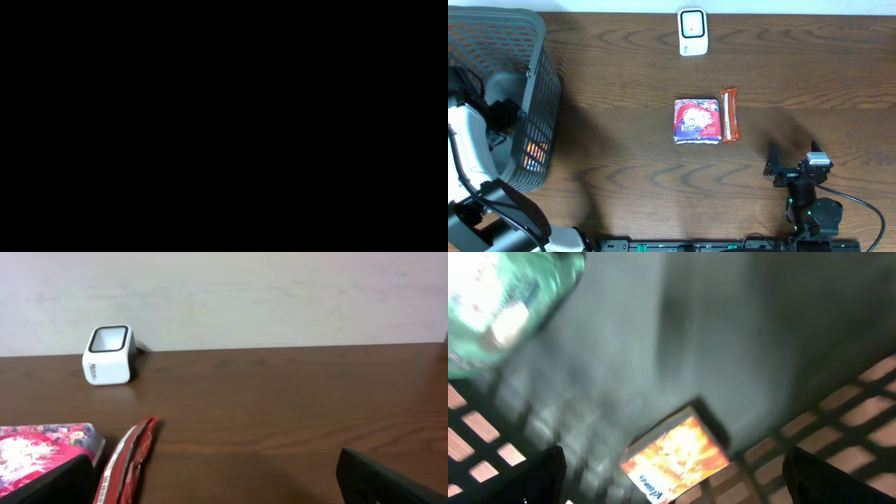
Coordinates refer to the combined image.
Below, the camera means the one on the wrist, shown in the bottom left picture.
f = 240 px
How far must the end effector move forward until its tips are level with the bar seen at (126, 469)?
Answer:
13.0 cm.
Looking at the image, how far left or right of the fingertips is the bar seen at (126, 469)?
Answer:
Left: 9.2 cm.
